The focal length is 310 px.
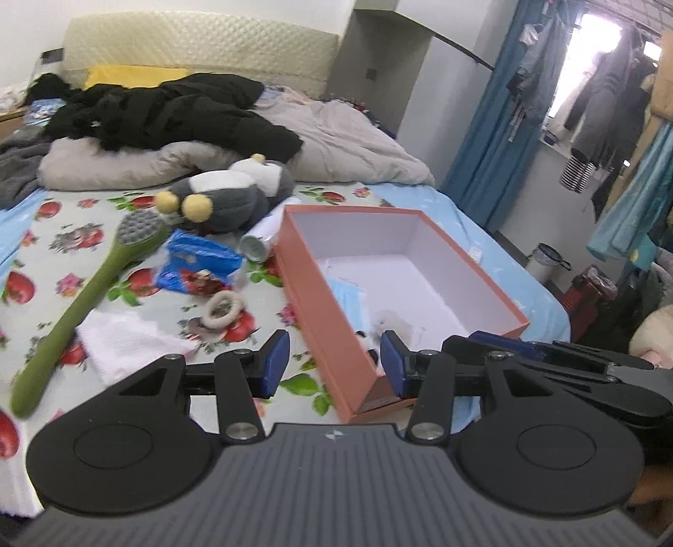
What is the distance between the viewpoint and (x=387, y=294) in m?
0.598

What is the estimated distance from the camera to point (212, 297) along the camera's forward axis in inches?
18.93

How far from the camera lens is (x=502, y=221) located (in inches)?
93.47

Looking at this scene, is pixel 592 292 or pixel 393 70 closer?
pixel 592 292

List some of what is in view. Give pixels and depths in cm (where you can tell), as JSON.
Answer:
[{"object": "orange box", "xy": [319, 294], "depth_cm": 41.1}, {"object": "plush penguin", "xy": [227, 197], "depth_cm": 53.5}, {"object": "bed", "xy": [50, 235]}]

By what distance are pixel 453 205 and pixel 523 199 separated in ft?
5.230

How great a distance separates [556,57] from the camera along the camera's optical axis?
1.037 m

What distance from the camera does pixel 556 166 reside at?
1884mm

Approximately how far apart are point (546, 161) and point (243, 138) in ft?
7.539

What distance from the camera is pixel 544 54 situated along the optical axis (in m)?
1.049

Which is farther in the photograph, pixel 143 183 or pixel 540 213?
pixel 540 213

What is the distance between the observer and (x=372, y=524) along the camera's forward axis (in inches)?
1.43

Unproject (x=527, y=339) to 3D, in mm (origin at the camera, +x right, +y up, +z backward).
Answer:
(439, -173, -614)

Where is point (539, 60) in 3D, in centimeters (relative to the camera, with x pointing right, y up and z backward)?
(100.4, 100.8, -106.1)

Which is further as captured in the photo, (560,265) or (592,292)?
(560,265)

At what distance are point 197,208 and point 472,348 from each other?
0.474 meters

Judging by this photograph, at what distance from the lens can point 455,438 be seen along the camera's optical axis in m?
0.057

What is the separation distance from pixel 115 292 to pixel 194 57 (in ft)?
5.802
